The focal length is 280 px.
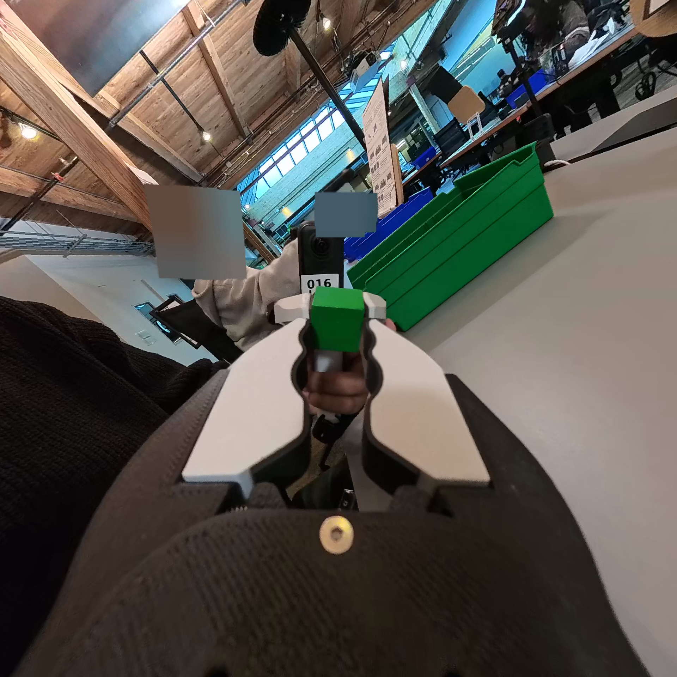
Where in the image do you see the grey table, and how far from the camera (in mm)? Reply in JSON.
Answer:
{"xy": [567, 348], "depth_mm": 223}

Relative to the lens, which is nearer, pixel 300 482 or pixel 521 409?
pixel 521 409

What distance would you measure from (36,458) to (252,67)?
5.814m

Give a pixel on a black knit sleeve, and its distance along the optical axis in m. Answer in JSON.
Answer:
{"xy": [73, 384], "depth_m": 0.271}

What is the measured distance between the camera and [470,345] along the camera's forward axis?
0.306m

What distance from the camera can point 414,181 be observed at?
4245mm

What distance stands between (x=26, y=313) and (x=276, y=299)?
36.5 centimetres

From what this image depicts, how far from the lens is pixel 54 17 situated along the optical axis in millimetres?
1612

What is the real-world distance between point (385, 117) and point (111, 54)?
6.118 feet

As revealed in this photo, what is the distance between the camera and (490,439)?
7.3 cm

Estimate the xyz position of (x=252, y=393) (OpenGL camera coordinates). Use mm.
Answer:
(-26, -17, -86)

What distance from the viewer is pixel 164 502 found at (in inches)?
2.29

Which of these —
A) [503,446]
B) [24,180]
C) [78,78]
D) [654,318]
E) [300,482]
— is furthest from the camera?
[24,180]

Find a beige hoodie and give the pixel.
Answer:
(238, 304)

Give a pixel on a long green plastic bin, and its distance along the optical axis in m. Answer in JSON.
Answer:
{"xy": [458, 238], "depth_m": 0.391}

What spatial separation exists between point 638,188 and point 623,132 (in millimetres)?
254

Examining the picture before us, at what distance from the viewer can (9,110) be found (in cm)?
247.4

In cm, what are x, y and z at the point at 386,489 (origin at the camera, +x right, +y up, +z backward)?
(1.3, -4.0, -7.6)

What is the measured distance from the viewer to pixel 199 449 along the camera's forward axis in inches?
2.71

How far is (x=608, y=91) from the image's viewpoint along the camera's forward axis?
174.4cm

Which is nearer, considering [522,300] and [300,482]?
[522,300]
